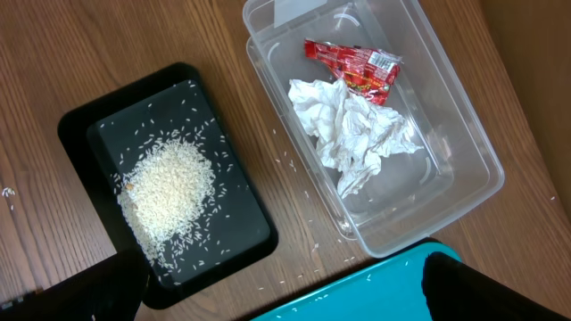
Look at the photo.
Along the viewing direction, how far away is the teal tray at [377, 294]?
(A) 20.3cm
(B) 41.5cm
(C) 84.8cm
(B) 41.5cm

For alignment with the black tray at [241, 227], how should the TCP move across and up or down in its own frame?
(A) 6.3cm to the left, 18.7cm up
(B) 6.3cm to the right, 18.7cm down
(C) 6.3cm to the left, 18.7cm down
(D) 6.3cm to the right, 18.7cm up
(C) 6.3cm to the left, 18.7cm down

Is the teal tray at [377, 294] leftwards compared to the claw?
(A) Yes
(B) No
(B) No

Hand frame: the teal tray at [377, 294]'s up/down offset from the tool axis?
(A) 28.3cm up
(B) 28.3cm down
(B) 28.3cm down

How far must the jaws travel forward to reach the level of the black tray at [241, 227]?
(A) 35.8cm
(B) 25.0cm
(B) 25.0cm

